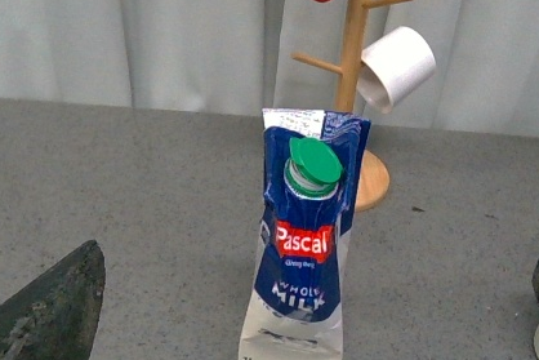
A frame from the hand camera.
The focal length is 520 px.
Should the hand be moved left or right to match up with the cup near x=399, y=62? right
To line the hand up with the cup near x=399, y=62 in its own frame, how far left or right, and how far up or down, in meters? 0.121 m right and 0.099 m down
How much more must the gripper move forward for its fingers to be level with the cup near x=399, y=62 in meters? approx. 0.417 m
